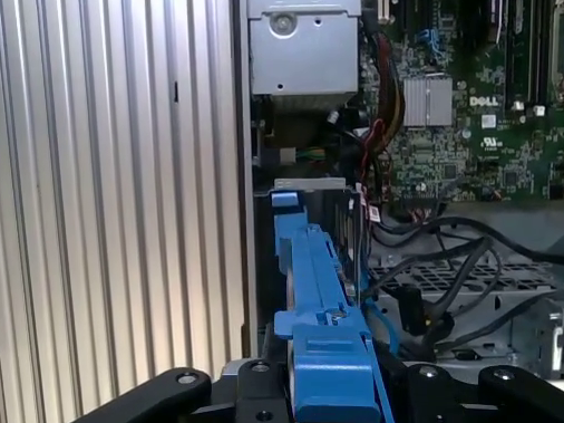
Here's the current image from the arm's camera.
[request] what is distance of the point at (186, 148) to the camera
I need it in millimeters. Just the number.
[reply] 444
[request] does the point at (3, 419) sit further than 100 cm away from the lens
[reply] no
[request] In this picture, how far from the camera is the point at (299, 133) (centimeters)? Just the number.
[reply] 39.4
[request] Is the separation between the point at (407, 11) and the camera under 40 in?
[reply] yes
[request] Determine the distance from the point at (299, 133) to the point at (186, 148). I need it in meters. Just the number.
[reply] 0.122
